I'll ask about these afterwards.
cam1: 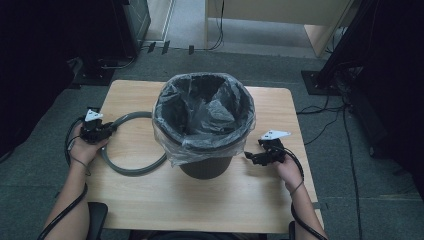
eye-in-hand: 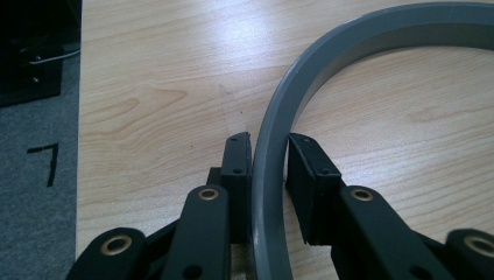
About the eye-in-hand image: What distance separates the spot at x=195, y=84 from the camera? About 14.2 cm
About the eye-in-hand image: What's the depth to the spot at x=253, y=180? About 8.8 cm
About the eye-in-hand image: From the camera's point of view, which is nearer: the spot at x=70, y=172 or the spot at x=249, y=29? The spot at x=249, y=29
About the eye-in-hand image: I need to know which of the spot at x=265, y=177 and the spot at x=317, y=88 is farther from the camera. The spot at x=317, y=88
